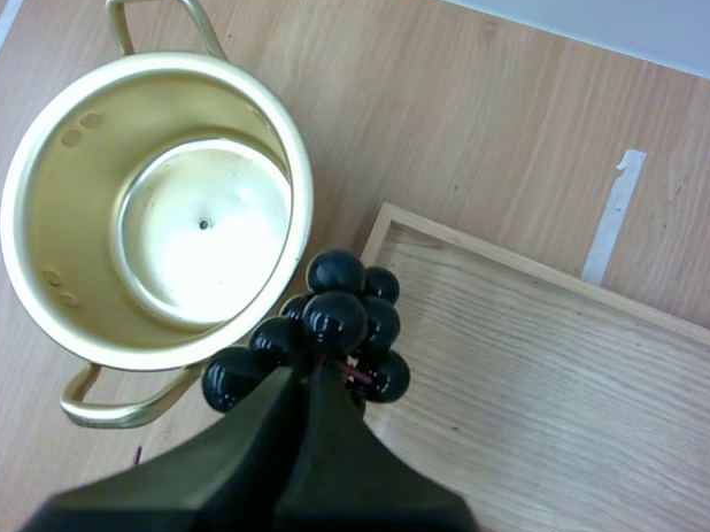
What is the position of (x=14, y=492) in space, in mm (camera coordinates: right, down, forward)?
(-219, 146, 287)

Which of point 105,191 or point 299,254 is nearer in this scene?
point 299,254

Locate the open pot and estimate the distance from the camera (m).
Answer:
[288,160], 0.219 m

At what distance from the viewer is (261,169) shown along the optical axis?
11.41 inches

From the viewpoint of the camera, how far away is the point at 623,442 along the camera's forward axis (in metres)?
0.243

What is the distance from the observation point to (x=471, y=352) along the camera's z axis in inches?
10.15

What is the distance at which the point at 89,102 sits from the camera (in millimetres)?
238

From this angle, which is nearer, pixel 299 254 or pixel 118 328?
pixel 299 254

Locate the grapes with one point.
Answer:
(334, 322)

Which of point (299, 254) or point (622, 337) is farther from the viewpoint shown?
point (622, 337)

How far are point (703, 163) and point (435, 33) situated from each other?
0.182 meters

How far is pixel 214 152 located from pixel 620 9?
0.899 feet

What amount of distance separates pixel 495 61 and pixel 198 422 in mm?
297

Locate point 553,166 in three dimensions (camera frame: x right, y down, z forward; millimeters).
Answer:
(122, -62, 273)

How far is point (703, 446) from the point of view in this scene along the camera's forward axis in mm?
239

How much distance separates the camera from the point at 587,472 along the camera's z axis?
0.244 metres

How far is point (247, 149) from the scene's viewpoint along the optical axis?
29.2cm

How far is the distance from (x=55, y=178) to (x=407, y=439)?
0.246m

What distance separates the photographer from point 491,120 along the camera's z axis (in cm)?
28.1
